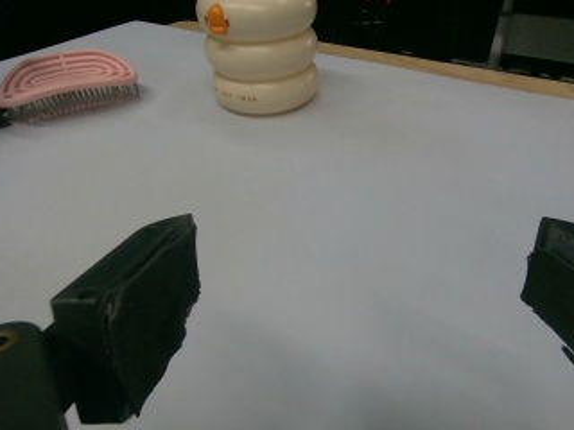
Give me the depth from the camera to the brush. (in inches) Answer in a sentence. From where the picture was taken, the brush is about 15.3 inches away.
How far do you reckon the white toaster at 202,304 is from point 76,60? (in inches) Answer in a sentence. I can't spot any white toaster.
